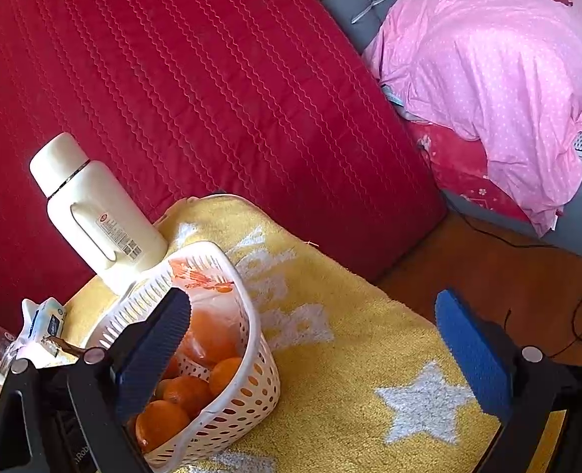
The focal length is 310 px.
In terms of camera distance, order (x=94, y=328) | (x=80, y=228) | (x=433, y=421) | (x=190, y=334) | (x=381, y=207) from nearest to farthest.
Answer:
(x=433, y=421), (x=190, y=334), (x=94, y=328), (x=80, y=228), (x=381, y=207)

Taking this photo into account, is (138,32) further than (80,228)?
Yes

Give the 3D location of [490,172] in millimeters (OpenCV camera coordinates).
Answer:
(612, -186, 786)

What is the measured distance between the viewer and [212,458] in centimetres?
16.7

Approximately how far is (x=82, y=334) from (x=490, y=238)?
120.8 cm

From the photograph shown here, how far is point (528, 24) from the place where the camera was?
499mm

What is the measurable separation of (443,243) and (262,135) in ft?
2.55

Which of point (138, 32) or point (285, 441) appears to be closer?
point (285, 441)

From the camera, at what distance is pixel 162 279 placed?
24.9 cm

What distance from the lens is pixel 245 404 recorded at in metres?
0.14

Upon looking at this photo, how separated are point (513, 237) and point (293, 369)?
1.04 m

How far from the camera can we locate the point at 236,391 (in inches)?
4.82

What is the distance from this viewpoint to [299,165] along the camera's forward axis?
0.96m

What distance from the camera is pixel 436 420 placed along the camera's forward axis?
128mm

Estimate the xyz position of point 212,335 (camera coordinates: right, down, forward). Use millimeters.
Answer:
(-56, 71, 206)

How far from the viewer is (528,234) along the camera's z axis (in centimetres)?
80.6

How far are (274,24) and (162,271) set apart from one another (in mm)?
966

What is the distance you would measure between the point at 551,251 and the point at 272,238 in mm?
977

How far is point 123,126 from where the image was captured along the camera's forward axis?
0.80 m

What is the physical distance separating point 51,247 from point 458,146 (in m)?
1.42

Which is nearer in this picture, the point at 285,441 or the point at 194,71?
the point at 285,441

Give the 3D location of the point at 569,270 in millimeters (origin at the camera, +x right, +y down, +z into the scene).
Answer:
(873, 139, 669)

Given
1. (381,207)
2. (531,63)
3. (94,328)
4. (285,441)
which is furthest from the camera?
(381,207)
